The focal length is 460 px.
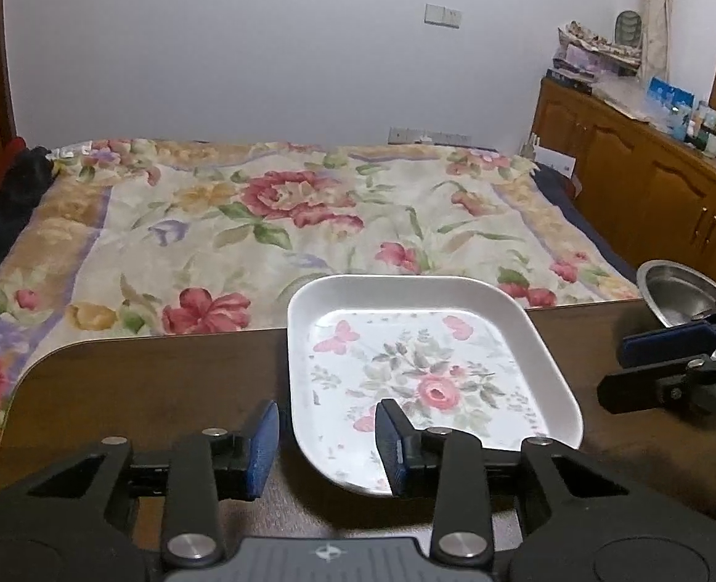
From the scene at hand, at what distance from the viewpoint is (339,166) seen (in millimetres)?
1189

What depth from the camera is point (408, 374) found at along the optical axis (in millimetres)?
252

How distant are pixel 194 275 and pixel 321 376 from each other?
56.1 centimetres

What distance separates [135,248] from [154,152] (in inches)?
17.90

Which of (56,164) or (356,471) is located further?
(56,164)

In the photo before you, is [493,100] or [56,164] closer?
[56,164]

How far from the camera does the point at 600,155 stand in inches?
67.28

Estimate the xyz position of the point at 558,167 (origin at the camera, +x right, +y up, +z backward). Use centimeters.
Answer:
(92.8, 57.1, -192.9)

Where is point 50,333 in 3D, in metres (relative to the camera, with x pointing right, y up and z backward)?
(-0.440, -0.058, -0.552)

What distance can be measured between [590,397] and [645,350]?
0.057 meters

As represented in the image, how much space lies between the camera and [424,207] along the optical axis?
1.067m

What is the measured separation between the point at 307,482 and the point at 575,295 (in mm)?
810

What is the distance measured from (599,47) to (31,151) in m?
2.190

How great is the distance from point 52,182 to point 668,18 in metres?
2.433

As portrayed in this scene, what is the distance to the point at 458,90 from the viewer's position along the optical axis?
1.984 metres

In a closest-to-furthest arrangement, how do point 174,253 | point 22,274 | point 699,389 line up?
point 699,389 < point 22,274 < point 174,253

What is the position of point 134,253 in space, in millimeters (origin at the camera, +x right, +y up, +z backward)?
(-400, 71, -755)

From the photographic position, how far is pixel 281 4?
1586 millimetres

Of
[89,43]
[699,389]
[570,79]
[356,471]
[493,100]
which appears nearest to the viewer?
[699,389]

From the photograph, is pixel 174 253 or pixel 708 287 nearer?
pixel 708 287

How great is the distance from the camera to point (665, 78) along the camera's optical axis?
1.606 meters

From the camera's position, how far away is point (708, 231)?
3.902 feet

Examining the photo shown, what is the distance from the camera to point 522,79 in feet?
6.565
